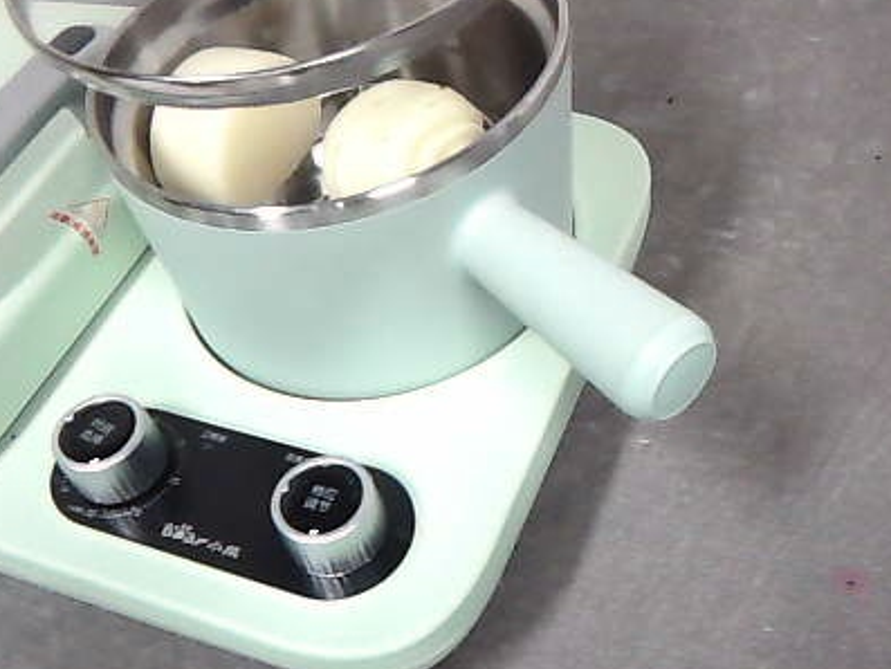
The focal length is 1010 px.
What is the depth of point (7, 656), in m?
0.378
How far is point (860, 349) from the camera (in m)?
0.397
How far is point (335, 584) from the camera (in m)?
0.310
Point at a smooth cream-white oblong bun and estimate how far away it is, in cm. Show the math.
Location: (402, 126)
Edges: (324, 156), (467, 102)
Size in the image = sqrt((467 - 324)**2 + (156 - 102)**2) = 153 px
True size ~ 5.0 cm
Depth = focal length * true size / size in the image = 1010 * 5.0 / 153 = 33.0 cm
